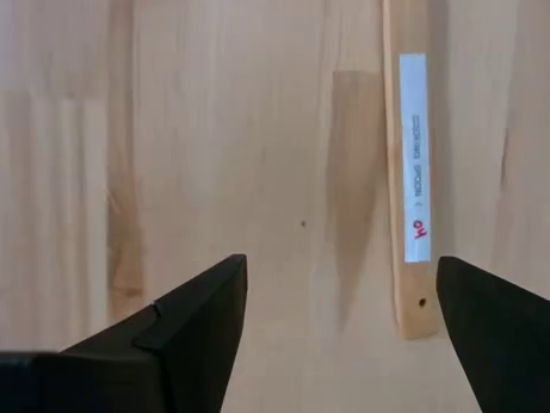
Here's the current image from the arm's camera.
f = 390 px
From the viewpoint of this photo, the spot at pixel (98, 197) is 0.17 m away.
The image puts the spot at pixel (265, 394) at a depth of 0.18 m.
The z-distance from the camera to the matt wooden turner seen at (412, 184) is 0.17 m.
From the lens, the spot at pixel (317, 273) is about 0.18 m away.
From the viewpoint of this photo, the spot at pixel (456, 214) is 0.17 m away.
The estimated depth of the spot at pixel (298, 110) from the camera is 0.17 m.
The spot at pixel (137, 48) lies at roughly 0.16 m from the camera.
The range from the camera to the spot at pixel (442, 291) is 0.10 m.
